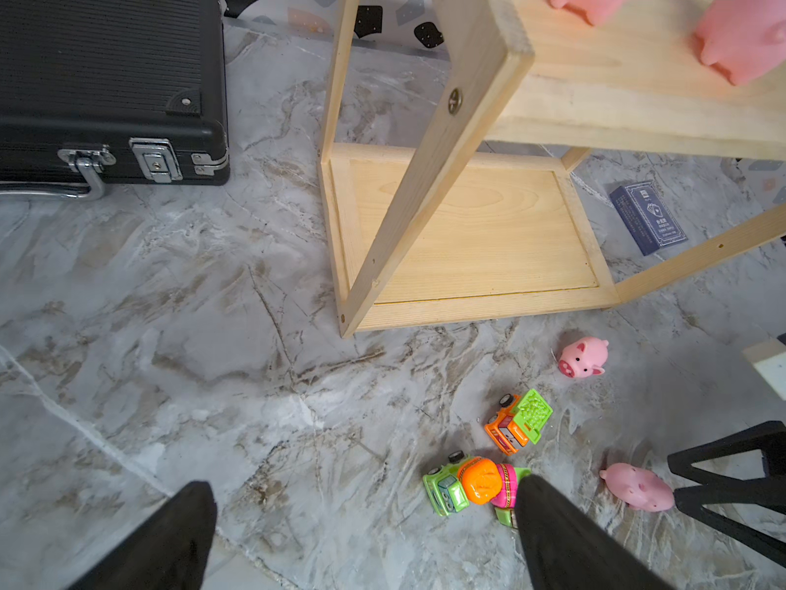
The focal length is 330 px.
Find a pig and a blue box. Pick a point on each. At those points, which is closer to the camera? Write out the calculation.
Pig: pixel (584, 357), depth ≈ 31.1 cm
Blue box: pixel (653, 226), depth ≈ 41.0 cm
Depths: 31.1 < 41.0
Answer: pig
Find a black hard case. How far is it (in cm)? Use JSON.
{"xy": [27, 78], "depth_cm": 23.1}
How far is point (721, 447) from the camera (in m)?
0.269
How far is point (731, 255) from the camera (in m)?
0.265
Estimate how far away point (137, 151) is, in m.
0.247
